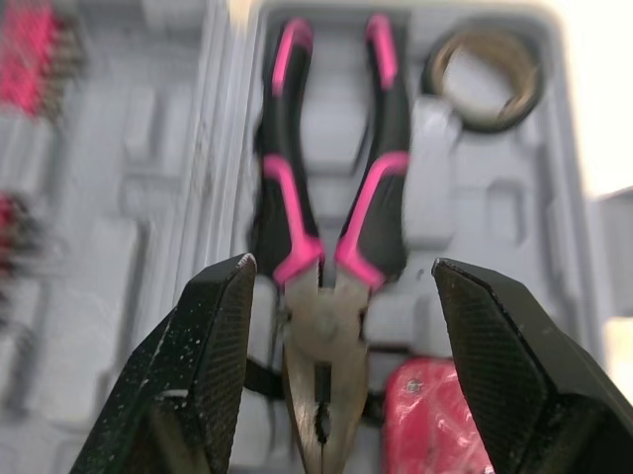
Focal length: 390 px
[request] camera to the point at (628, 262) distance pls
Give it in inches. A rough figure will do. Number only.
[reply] 5
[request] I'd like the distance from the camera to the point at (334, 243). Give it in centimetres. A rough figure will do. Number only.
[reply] 14
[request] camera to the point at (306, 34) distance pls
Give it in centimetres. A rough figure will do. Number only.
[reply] 15
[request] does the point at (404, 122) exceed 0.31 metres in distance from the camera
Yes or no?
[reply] no
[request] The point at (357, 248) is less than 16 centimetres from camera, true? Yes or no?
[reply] yes
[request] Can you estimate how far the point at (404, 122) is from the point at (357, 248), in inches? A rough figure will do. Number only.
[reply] 2
